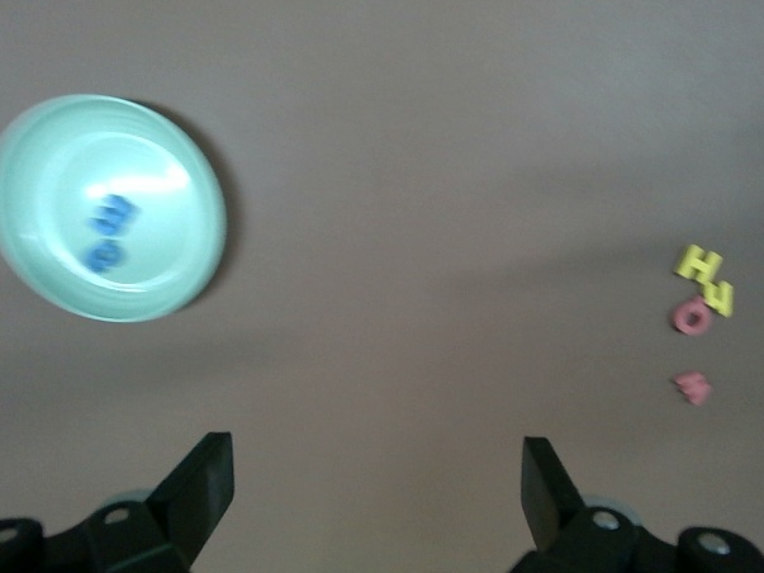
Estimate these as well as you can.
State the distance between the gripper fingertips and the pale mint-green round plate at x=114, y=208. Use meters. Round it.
0.40
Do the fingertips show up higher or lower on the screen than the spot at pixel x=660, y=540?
higher
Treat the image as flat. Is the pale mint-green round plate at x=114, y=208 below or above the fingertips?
above
